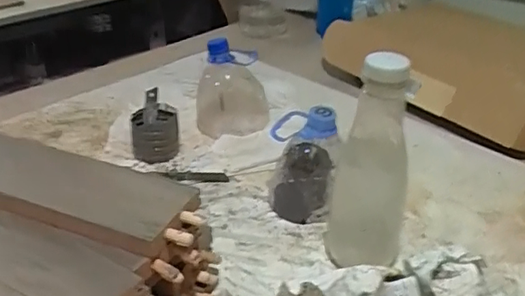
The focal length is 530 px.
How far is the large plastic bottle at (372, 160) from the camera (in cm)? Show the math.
Edge pixels: (386, 51), (358, 264)
Actual size ≈ 20.9 cm
Size in the image = sqrt((386 - 358)^2 + (264 - 51)^2) = 215 px
Depth = focal length * actual size / size in the image = 530 * 20.9 / 215 = 51.5 cm
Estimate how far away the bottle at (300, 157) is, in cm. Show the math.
Edge pixels: (318, 105), (291, 222)
Actual size ≈ 13.8 cm
Size in the image = sqrt((318 - 291)^2 + (222 - 105)^2) = 120 px
Depth = focal length * actual size / size in the image = 530 * 13.8 / 120 = 61.0 cm
